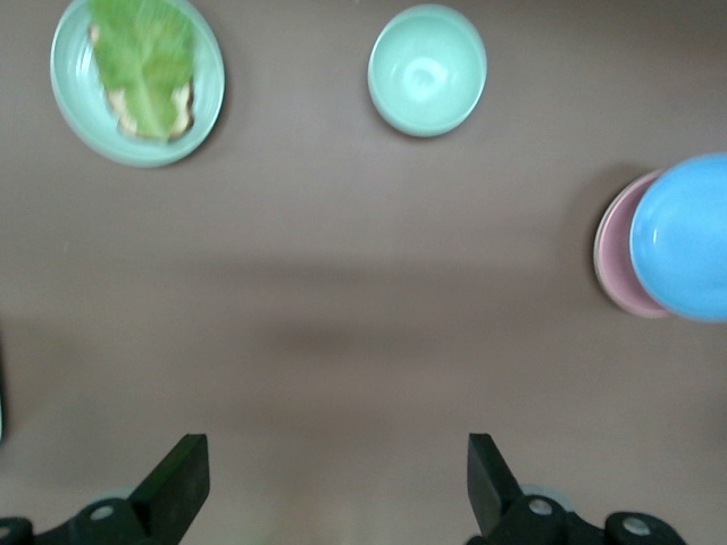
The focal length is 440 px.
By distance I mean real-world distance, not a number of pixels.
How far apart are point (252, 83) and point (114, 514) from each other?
540 millimetres

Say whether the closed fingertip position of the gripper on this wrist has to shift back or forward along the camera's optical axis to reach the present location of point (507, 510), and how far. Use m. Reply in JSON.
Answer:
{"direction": "back", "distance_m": 0.055}

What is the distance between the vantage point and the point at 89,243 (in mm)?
579

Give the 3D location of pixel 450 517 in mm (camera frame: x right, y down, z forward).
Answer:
(131, 377, 687)

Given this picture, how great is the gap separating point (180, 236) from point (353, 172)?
0.24 m

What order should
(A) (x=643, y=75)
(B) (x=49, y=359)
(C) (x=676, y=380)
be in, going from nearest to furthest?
(A) (x=643, y=75) < (B) (x=49, y=359) < (C) (x=676, y=380)

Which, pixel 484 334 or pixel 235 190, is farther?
pixel 484 334

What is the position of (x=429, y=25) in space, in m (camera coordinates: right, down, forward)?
(0.075, -0.301, 0.522)

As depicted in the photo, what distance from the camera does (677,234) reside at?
0.53m

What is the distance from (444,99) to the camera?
21.53 inches

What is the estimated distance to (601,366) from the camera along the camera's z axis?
0.64 meters

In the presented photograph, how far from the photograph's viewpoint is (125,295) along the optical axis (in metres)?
0.60

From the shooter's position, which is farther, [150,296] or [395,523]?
[395,523]

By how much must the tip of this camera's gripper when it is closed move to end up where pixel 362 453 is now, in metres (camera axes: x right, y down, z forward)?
(0.004, 0.202, 0.493)

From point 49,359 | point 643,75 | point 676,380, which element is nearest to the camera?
point 643,75

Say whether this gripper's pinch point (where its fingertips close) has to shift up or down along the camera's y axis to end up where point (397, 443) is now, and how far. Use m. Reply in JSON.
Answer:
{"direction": "down", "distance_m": 0.186}

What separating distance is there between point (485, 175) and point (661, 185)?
0.21 m

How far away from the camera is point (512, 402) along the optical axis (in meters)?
0.65

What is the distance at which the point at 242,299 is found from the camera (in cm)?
60.2

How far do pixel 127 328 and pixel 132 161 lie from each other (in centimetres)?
22.7

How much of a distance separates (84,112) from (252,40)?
22.4 cm

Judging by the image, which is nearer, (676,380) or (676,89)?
(676,89)

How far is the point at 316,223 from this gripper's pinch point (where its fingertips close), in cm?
44.4

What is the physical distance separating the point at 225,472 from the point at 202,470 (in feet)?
1.91

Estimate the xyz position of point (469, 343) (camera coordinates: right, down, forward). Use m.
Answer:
(0.146, 0.094, 0.626)

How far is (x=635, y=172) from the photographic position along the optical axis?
58.4cm

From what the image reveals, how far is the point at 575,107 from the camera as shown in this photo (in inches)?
22.22
